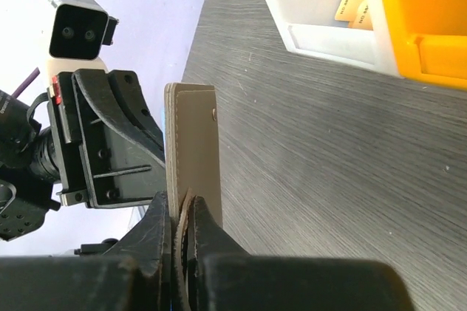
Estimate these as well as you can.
What lateral offset separates the orange bin at (442,18) from the gripper's fingertips?
right: 13.6 cm
How far ahead of the fingertips, along the approach axis, is the orange bin at (442,18)?
~8.3 cm
